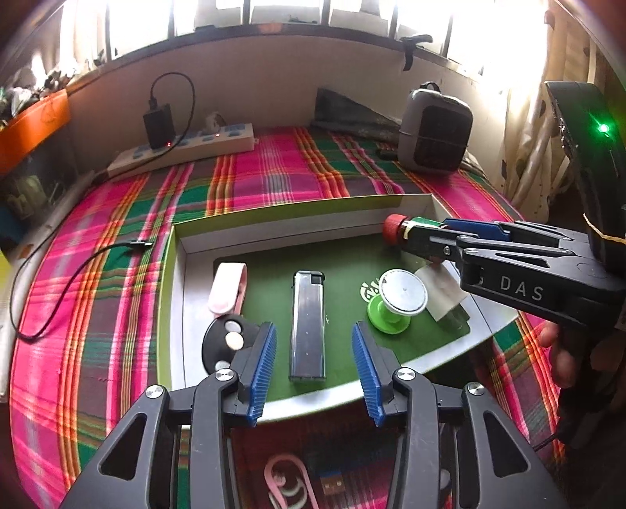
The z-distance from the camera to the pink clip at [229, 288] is 14.4 centimetres.
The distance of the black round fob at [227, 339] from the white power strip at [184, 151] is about 30.7 centimetres.
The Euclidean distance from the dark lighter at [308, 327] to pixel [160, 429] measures 10.7 centimetres.
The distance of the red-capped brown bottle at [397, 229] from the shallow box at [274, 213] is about 9.9 centimetres.
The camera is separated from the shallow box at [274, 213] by 18.5 centimetres.
